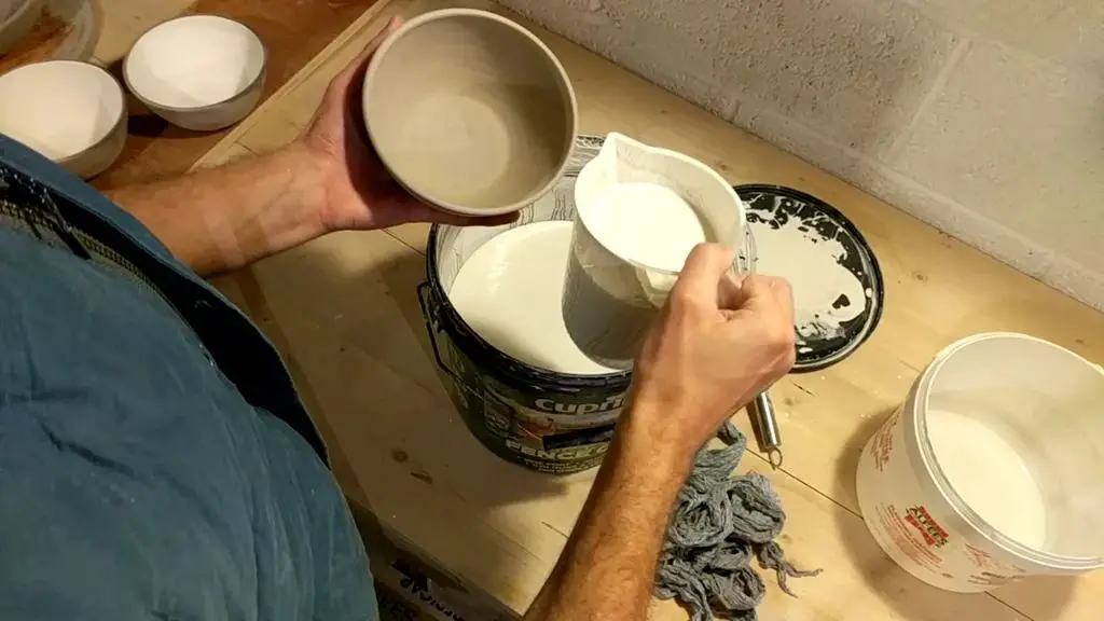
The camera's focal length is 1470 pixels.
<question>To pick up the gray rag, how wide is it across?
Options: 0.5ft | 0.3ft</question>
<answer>0.5ft</answer>
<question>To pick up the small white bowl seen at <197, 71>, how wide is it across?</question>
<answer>0.4ft</answer>
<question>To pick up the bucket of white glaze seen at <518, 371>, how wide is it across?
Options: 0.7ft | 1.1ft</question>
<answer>0.7ft</answer>
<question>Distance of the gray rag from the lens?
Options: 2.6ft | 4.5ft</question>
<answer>4.5ft</answer>
